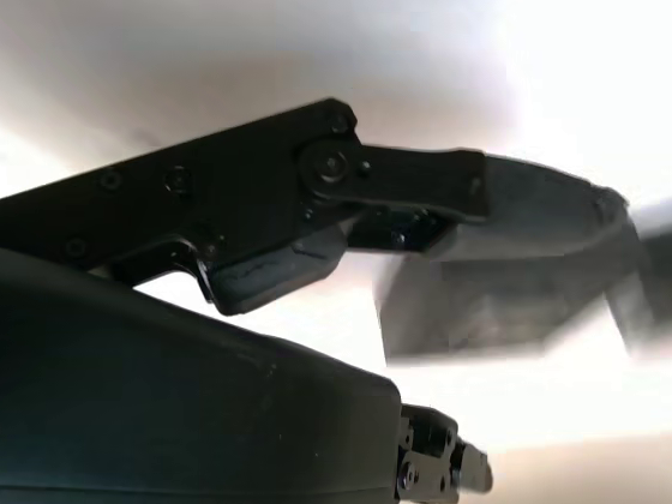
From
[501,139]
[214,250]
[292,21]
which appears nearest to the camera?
[214,250]

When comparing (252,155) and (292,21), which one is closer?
(252,155)

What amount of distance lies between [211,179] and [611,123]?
0.158 m

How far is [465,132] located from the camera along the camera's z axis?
167 mm

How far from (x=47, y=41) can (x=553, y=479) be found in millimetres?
863

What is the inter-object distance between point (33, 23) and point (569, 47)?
151 millimetres

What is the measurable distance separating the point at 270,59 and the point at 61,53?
0.184ft

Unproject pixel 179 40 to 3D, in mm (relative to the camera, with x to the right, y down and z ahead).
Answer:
(-43, -58, 132)

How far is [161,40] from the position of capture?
0.131 meters

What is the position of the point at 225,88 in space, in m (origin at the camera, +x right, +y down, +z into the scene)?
(-0.033, -0.049, 0.145)

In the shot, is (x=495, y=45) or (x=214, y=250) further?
(x=495, y=45)

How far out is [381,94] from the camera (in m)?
0.150

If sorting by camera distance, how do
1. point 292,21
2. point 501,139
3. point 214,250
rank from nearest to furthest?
point 214,250
point 292,21
point 501,139

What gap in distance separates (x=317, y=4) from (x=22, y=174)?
4.65 inches

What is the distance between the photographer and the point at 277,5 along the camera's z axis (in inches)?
4.95

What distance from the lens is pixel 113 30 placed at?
129 mm

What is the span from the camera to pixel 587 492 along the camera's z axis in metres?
0.725

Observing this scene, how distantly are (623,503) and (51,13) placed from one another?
0.918m

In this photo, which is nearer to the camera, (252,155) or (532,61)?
(252,155)

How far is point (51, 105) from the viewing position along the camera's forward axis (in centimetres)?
14.6

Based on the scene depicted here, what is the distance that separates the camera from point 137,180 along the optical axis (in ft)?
0.253

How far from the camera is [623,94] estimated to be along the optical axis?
0.160 meters

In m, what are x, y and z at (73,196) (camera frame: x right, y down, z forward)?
(-0.040, -0.008, 0.074)
